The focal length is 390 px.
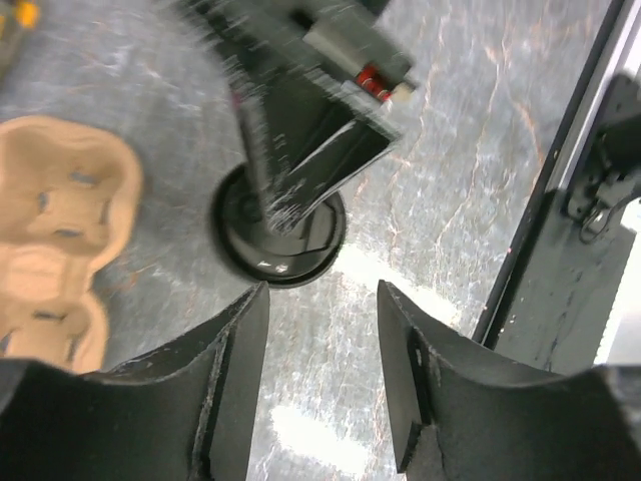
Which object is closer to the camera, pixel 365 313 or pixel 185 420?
pixel 185 420

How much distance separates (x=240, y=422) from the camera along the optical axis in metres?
0.103

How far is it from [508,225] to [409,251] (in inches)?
4.57

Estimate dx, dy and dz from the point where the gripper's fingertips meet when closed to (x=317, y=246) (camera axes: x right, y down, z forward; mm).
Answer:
(-3, -16, 95)

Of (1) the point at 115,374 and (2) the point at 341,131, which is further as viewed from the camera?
(2) the point at 341,131

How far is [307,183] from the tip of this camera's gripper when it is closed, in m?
0.058

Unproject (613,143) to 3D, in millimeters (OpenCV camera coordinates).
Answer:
(307, -105, 415)

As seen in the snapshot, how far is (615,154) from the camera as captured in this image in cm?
41.4

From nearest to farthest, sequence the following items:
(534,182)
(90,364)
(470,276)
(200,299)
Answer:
(90,364) → (200,299) → (470,276) → (534,182)

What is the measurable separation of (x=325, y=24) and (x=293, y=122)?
0.131 feet

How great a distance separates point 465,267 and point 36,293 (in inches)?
13.95

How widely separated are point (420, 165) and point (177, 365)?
1.144 feet

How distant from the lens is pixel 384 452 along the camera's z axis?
1.139 ft

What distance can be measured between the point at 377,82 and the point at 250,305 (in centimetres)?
10.1

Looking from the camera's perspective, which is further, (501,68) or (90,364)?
(501,68)

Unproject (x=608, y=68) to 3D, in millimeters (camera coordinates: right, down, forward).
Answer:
(334, -205, 460)

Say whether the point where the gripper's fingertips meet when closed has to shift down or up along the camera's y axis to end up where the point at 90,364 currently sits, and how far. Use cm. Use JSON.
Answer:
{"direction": "down", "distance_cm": 6.3}

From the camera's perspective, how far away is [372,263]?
0.363m

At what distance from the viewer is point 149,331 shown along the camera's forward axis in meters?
0.312

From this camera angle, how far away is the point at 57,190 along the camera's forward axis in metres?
0.305

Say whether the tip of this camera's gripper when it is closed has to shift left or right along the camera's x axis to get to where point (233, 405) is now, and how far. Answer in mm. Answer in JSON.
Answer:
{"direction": "left", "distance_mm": 21}

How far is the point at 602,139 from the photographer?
42.8cm

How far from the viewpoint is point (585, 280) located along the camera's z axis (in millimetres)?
415

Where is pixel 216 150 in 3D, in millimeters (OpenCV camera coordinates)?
(-95, -79, 340)

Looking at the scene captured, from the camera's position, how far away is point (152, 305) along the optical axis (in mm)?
315

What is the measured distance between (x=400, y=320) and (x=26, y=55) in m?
0.372

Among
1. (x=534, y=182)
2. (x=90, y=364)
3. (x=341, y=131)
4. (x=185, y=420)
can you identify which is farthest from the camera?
(x=534, y=182)
